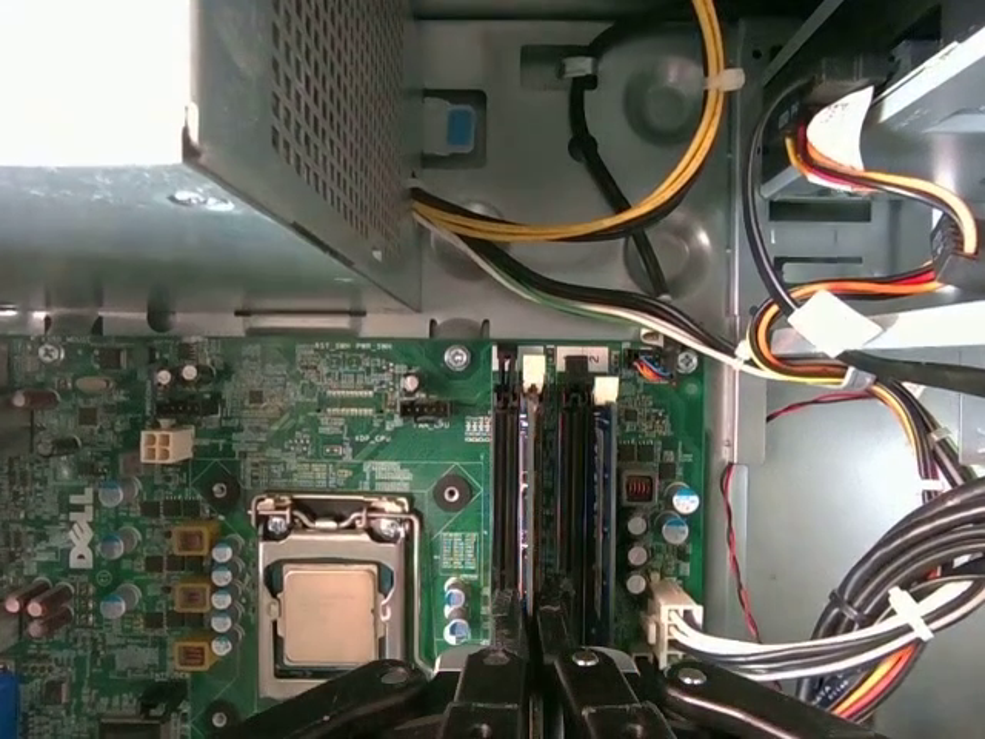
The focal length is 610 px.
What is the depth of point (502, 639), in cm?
12.7
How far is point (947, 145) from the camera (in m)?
0.15
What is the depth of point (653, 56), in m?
0.20
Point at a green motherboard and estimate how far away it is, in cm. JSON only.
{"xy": [353, 416], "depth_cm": 19.6}
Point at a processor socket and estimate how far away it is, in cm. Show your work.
Pixel: (328, 608)
Edges: (327, 667), (329, 563)
Apparent size = √((329 − 327)² + (667 − 563)²) = 104 px
True size ≈ 3.3 cm
Distance = focal length × true size / apparent size = 610 × 3.3 / 104 = 19.4 cm
